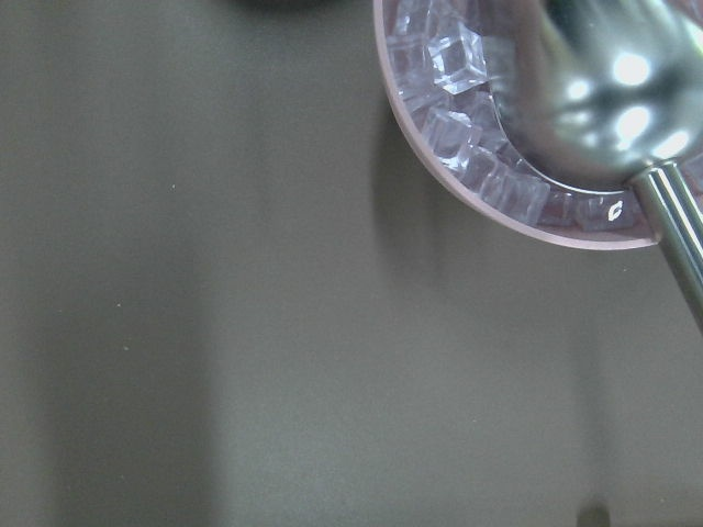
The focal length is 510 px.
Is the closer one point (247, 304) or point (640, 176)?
point (640, 176)

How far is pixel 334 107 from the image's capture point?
11.79 inches

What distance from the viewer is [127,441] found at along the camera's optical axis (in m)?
0.292

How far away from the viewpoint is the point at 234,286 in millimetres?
296

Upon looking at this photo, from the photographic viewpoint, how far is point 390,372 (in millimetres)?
305

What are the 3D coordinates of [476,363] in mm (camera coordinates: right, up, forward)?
(75, -62, 310)

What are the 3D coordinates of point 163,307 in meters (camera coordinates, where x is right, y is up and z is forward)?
(-0.109, -0.027, 0.293)

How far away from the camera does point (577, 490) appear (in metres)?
0.317

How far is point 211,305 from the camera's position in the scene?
0.295m

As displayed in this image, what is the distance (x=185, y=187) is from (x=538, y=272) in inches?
8.58

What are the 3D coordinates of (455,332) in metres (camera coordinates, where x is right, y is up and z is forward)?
(0.062, -0.043, 0.309)

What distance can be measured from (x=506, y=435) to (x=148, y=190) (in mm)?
259

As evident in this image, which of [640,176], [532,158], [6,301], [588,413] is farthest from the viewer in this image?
[588,413]

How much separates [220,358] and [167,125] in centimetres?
13.8

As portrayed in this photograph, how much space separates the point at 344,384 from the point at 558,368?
0.437ft

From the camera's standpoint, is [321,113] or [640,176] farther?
[321,113]

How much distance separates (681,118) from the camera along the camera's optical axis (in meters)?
0.207

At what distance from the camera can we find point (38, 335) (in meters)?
0.287

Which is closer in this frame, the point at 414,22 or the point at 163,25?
the point at 414,22

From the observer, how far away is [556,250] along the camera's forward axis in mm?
314

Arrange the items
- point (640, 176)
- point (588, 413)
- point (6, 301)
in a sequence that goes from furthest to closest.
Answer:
1. point (588, 413)
2. point (6, 301)
3. point (640, 176)

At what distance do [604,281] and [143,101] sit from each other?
29.7cm

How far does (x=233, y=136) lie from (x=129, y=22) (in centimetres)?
8.7
